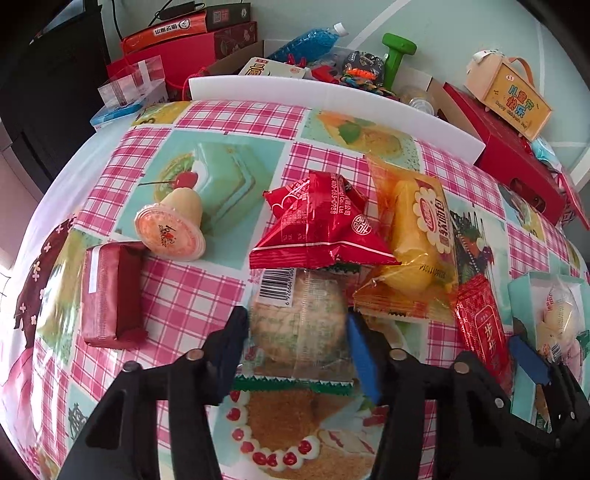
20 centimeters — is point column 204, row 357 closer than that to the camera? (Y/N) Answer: Y
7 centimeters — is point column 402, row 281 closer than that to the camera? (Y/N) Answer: N
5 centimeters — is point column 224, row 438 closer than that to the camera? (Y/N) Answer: N
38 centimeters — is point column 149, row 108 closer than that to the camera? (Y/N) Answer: Y
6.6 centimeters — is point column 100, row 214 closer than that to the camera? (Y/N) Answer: N
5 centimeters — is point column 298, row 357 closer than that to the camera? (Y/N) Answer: N
